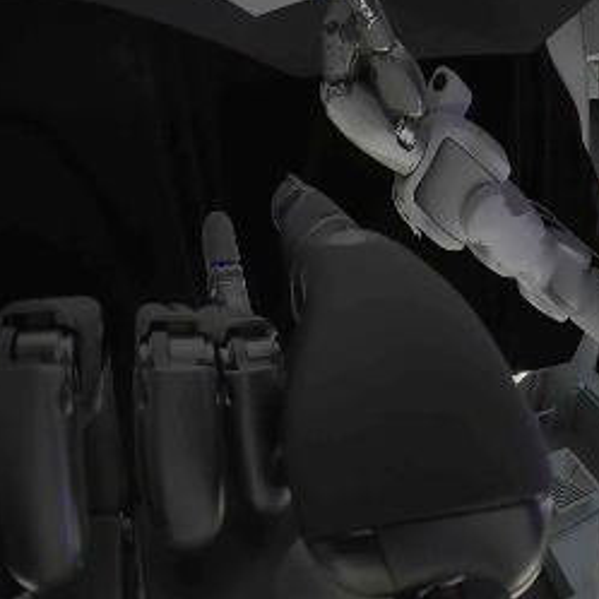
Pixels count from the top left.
| viewer distance to the spot at column 241, row 10 | 0.4m |
| the spot at column 571, row 333 camera distance | 1.3m |
| range the spot at column 571, row 333 to the spot at column 566, row 455 | 1.7m |
| the spot at column 511, row 325 depth estimate | 1.3m |
| distance camera to the spot at column 552, row 169 | 1.2m |
| the spot at column 552, row 169 distance from the spot at column 241, row 10 | 1.6m |
